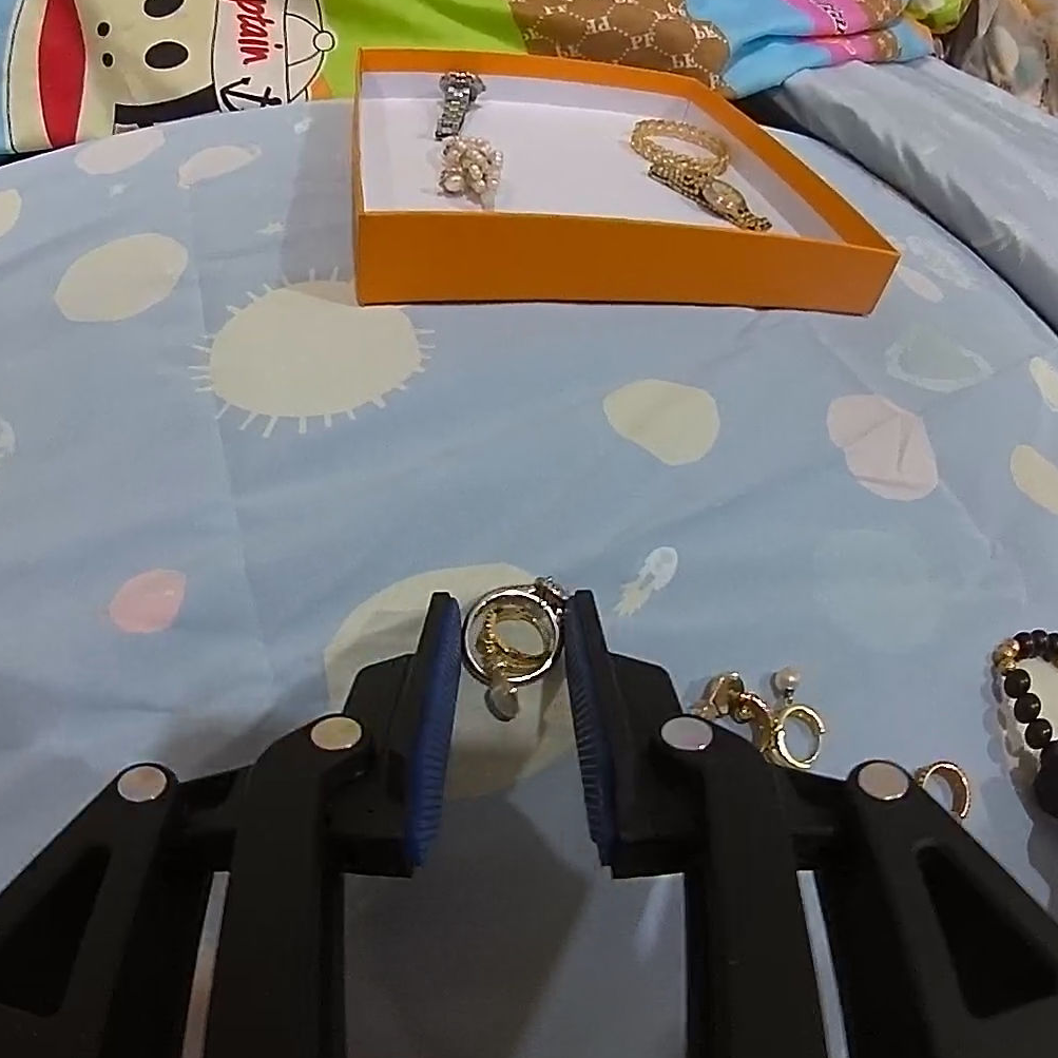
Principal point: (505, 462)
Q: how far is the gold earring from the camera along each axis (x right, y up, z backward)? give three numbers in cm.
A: 0.0, -4.3, -12.8
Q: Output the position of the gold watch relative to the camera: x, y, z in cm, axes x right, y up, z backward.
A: 9.7, 11.1, -27.3
